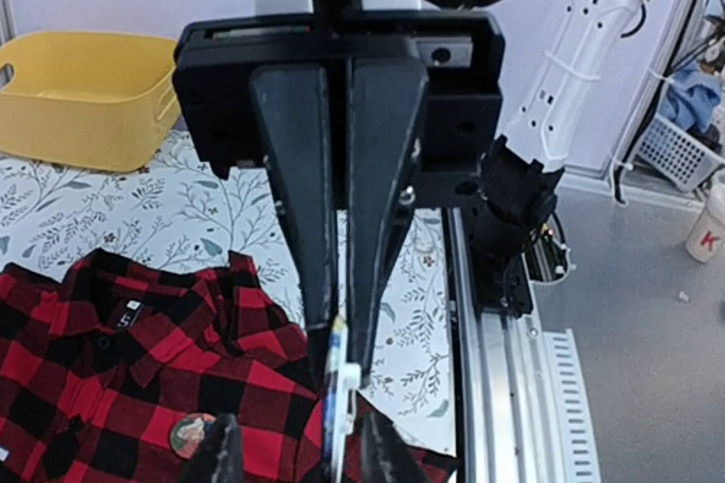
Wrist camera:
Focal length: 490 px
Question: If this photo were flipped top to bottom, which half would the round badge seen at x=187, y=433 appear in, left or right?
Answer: left

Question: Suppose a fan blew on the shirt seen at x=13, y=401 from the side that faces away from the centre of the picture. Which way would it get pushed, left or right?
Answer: right

